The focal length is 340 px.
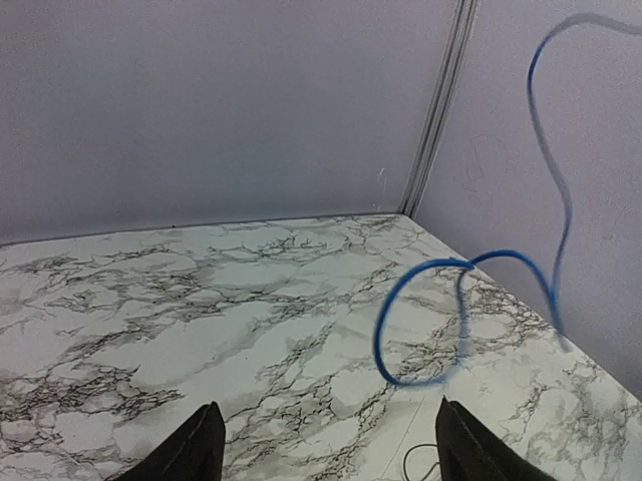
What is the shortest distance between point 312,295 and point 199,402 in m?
0.215

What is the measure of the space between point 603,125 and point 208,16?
2.164ft

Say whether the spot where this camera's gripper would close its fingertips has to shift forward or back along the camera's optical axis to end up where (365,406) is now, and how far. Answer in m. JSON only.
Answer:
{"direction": "forward", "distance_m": 0.212}

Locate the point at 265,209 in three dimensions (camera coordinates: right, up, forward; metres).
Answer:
(-0.117, 0.070, 0.629)

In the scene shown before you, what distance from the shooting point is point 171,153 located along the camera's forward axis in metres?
0.486

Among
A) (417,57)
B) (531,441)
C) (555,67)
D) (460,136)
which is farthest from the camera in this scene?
(460,136)

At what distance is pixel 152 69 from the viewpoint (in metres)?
0.403

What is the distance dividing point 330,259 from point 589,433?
0.456m

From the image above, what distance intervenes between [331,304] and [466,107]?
0.531 meters

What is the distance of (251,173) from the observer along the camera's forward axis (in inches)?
22.74

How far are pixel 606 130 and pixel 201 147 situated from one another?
26.85 inches

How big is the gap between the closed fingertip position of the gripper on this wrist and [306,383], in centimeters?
24.0

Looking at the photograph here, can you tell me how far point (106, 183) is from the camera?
0.449 meters

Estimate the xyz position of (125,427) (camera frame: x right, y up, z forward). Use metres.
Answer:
(-0.170, -0.152, 0.224)

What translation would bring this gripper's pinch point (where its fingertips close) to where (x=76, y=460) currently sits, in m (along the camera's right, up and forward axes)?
(-0.200, -0.116, 0.088)

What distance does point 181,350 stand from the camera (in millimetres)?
316

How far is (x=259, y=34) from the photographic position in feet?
1.491

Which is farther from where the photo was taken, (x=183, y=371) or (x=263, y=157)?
(x=263, y=157)

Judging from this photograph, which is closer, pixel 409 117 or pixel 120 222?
pixel 120 222

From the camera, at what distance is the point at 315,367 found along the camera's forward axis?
1.110ft

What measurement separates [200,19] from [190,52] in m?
0.054

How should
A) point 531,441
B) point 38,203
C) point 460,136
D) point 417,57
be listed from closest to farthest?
point 531,441 → point 38,203 → point 417,57 → point 460,136

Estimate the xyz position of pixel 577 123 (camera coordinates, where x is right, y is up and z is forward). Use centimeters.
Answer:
(44.0, 21.7, 45.7)

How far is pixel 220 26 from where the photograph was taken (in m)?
0.419

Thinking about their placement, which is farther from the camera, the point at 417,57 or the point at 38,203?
the point at 417,57

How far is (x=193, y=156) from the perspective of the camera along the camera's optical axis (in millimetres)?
508

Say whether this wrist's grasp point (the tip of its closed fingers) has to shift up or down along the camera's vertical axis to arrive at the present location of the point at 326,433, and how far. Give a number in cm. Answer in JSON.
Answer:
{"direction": "down", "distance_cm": 11.2}
